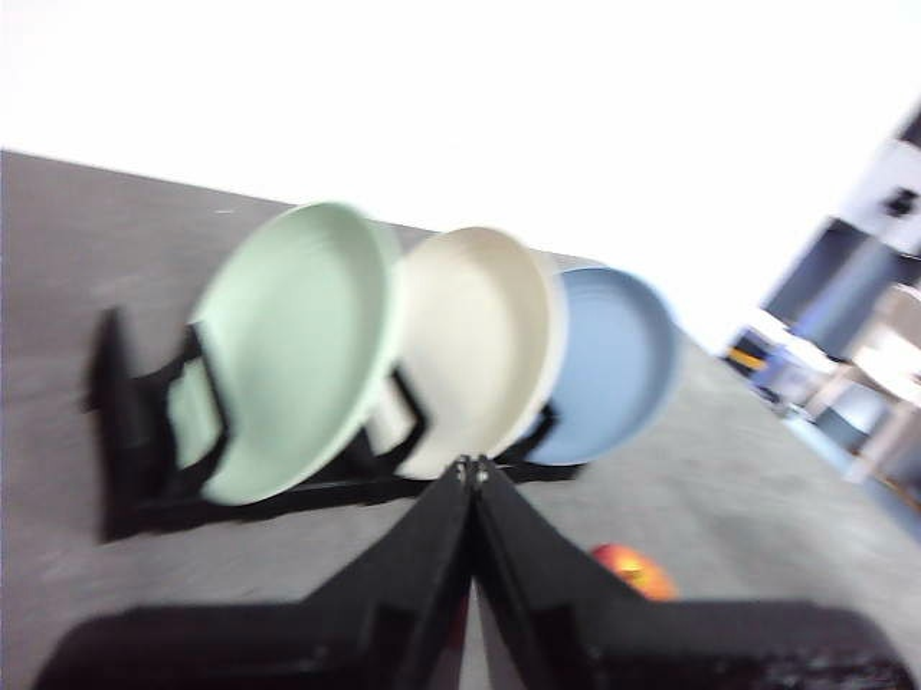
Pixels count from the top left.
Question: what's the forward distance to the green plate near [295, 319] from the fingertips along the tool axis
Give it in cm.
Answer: Approx. 30.0 cm.

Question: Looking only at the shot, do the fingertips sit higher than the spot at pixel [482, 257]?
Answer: No.

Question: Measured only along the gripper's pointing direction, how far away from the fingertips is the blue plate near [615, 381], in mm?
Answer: It's 403 mm.

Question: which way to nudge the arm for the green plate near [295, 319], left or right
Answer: left

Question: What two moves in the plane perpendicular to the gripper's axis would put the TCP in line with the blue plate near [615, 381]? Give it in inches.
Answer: In the gripper's frame, pointing the fingers straight at the blue plate near [615, 381] calls for a shift of 4.9 in right and 6.1 in down.

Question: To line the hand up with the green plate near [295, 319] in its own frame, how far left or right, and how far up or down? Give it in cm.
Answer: The in-plane displacement from the gripper axis to the green plate near [295, 319] amounts to 11.7 cm left and 6.5 cm down.

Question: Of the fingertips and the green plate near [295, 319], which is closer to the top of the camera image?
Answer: The green plate near [295, 319] is closer to the top edge than the fingertips.

